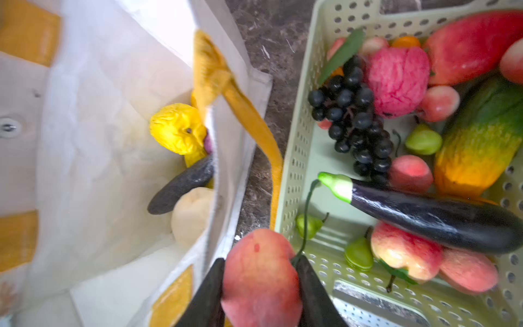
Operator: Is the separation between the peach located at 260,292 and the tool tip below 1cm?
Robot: No
